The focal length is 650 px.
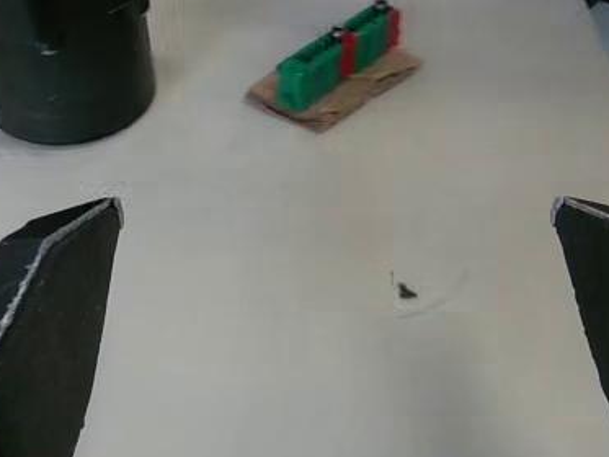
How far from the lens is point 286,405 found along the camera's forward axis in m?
0.13

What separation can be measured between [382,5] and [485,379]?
0.12 metres

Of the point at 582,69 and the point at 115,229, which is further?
the point at 582,69

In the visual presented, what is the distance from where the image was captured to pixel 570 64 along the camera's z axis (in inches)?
8.23

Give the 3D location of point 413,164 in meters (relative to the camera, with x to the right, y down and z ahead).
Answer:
(0.029, -0.018, 0.175)

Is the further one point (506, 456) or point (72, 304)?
point (506, 456)

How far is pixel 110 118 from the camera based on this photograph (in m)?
0.17

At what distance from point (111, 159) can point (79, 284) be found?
0.308 feet

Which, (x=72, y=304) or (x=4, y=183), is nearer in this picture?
(x=72, y=304)

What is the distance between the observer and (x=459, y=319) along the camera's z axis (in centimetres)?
14.2

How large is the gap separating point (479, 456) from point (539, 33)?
0.15 metres

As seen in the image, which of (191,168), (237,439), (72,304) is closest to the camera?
(72,304)

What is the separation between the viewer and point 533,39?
8.57 inches

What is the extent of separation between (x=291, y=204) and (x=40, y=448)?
99mm

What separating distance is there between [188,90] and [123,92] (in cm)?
2.5

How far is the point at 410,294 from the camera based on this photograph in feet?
0.48

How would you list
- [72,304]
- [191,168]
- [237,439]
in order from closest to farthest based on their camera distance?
[72,304]
[237,439]
[191,168]

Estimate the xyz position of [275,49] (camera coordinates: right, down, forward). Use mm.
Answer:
(-9, -58, 206)

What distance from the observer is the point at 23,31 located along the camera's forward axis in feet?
0.45

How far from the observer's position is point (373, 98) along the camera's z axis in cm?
19.4

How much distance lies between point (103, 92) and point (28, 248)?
3.95 inches

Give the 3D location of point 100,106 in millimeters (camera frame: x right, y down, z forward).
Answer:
(-54, -32, 168)

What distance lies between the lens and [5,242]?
76 millimetres
